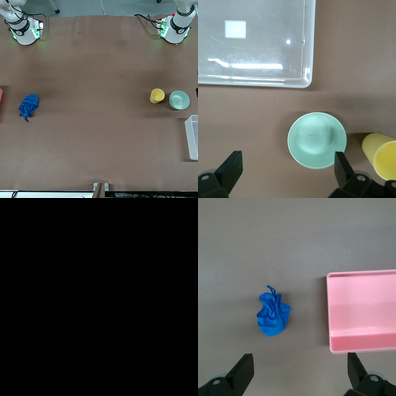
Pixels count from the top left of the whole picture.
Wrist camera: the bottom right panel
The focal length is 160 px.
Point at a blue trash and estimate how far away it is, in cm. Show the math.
Location: (273, 314)
Edge pixels: (271, 336), (276, 294)
Apparent size = sqrt((276 - 271)^2 + (336 - 294)^2) = 42 px
Actual size: about 14.6 cm
Depth = focal length * actual size / apparent size = 160 * 14.6 / 42 = 55.6 cm
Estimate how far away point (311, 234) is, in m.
0.52
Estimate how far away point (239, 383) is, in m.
0.12
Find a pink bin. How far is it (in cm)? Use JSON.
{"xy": [382, 310], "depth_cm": 56.1}
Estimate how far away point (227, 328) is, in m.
0.57
